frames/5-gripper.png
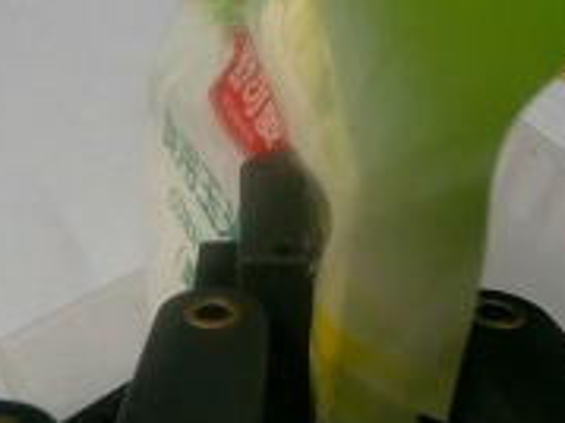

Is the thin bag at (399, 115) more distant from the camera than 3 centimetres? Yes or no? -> Yes.
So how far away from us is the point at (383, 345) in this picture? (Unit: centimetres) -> It's about 6.9 centimetres away.
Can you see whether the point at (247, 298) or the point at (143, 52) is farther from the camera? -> The farther one is the point at (143, 52).
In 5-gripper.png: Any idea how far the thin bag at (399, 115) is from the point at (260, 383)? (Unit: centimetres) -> It comes to 2.8 centimetres.
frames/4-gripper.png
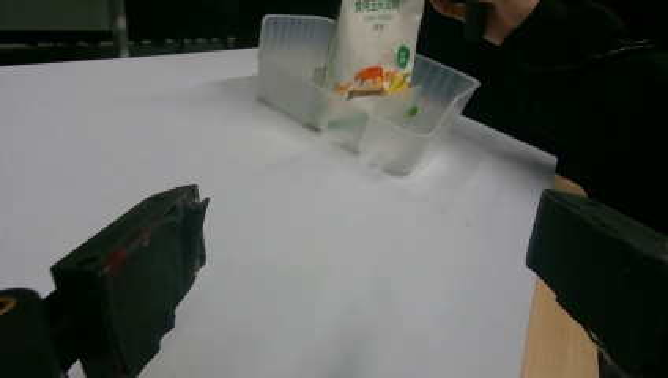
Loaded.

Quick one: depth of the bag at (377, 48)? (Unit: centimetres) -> Its depth is about 35.8 centimetres.
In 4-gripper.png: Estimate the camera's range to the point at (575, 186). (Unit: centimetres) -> About 49.8 centimetres.
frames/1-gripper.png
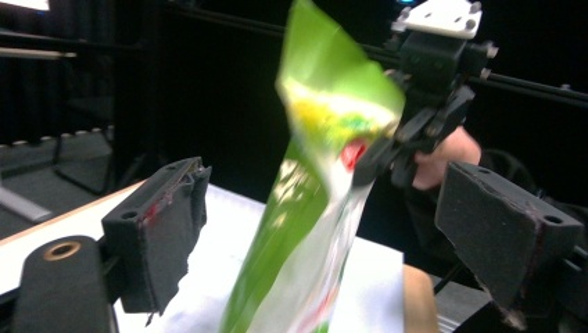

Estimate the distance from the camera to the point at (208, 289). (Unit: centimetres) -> Depth: 37.4 centimetres.
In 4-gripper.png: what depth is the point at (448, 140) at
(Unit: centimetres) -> Roughly 46.3 centimetres.
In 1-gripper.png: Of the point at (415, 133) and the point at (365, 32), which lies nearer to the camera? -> It's the point at (415, 133).
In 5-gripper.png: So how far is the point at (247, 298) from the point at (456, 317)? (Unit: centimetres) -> It's about 2.4 centimetres.
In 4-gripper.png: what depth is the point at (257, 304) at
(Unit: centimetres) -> Roughly 19.2 centimetres.
